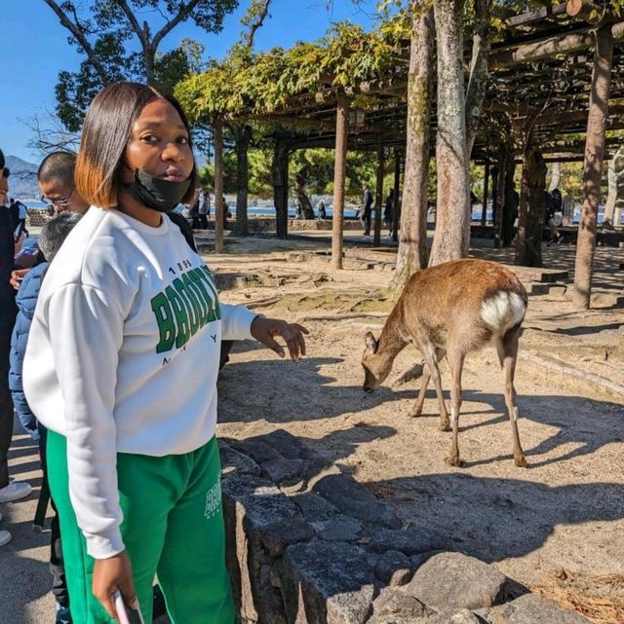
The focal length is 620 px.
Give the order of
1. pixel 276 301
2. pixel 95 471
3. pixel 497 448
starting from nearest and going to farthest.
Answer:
pixel 95 471 → pixel 497 448 → pixel 276 301

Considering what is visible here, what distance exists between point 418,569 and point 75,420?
55.2 inches

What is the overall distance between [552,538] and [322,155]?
29387 mm

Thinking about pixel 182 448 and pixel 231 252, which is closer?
pixel 182 448

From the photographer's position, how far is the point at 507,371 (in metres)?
4.34

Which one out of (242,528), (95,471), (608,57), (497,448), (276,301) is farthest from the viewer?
(276,301)

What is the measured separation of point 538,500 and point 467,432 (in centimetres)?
119

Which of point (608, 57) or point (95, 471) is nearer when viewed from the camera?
point (95, 471)

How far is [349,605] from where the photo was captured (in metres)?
2.02

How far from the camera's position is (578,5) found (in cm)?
718

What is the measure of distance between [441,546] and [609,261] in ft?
53.1

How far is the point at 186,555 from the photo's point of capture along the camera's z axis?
185cm

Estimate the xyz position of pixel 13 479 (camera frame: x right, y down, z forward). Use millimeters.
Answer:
(-1945, 1092, 4039)

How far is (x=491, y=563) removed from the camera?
302cm

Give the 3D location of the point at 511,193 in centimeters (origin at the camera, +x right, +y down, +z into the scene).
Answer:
(602, -359, 1872)

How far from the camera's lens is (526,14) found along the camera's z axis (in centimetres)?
816

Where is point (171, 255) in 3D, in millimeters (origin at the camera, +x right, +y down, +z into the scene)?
(-394, -158, 1734)

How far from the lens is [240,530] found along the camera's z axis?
2.64 m

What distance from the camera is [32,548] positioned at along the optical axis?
3.23m

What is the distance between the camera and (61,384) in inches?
56.6

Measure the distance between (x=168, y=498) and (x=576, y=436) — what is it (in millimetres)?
3974

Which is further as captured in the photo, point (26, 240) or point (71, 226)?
point (26, 240)

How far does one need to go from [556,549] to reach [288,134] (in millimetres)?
19539
